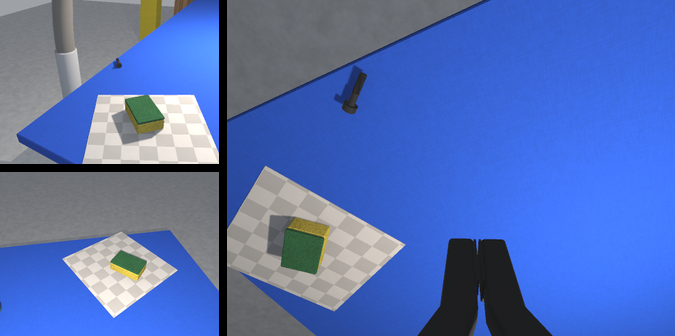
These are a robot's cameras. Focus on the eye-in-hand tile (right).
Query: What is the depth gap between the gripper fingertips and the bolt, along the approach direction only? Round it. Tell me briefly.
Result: 11 in more.
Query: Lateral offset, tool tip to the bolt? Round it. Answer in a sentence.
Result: It's 6 in left.
